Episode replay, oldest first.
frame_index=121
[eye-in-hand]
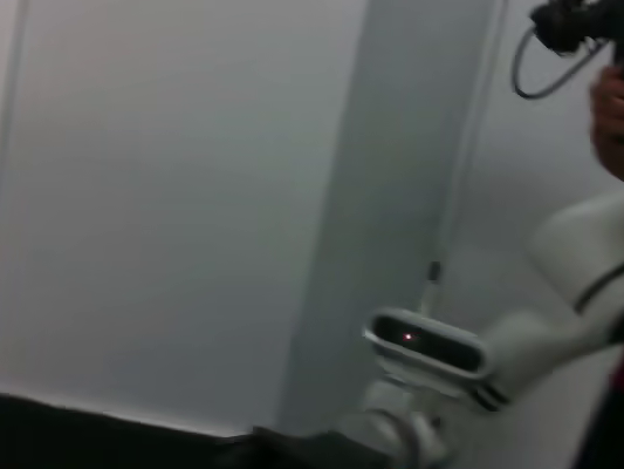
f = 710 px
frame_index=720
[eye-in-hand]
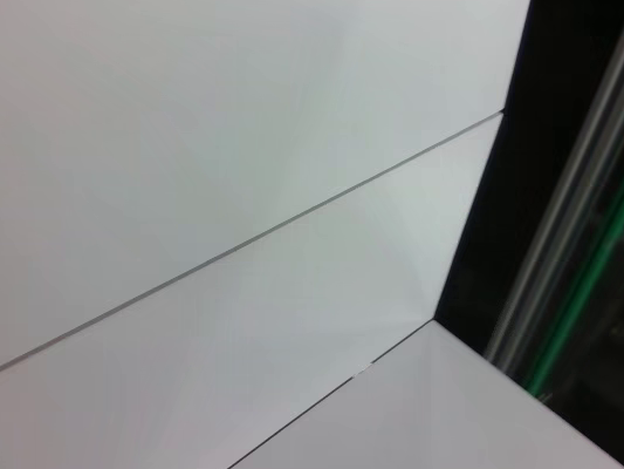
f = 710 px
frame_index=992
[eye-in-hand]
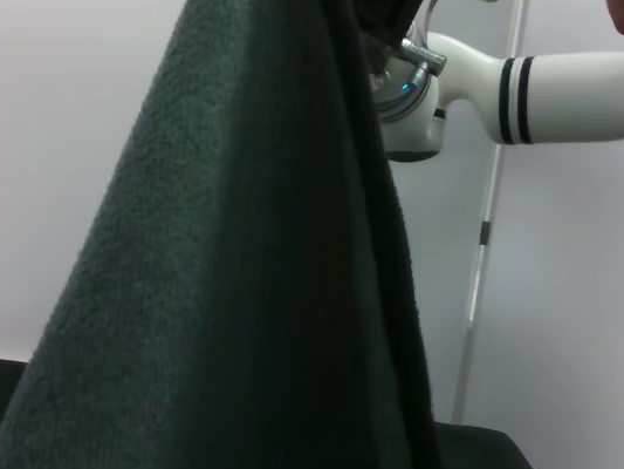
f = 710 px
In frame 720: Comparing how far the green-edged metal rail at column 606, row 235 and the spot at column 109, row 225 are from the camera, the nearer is the spot at column 109, row 225.
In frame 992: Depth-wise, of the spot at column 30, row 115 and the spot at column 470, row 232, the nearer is the spot at column 30, row 115.
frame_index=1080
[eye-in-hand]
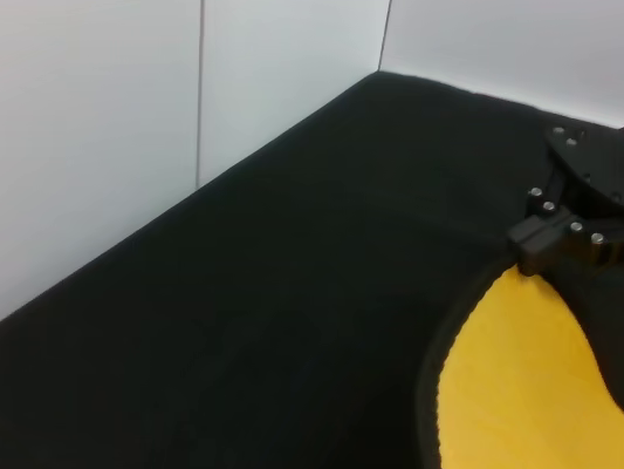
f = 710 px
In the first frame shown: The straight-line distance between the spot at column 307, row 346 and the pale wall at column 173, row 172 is 319 millimetres.
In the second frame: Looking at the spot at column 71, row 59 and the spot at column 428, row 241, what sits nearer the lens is the spot at column 71, row 59.
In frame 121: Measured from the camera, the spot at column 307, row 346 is 1044 millimetres away.
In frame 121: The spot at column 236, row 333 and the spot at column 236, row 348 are 21 millimetres apart.
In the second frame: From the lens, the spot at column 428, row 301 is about 1032 millimetres away.
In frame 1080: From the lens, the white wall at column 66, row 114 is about 426 millimetres away.
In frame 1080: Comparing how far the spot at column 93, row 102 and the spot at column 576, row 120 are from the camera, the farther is the spot at column 576, row 120.
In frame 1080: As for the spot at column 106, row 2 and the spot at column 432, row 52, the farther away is the spot at column 432, row 52.
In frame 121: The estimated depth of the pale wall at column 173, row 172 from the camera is 946 millimetres.
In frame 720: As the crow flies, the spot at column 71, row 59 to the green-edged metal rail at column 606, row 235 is 1667 millimetres.
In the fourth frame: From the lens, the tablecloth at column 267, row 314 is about 447 millimetres away.
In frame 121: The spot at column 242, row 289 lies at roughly 995 millimetres from the camera.
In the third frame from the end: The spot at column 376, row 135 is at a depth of 694 millimetres.
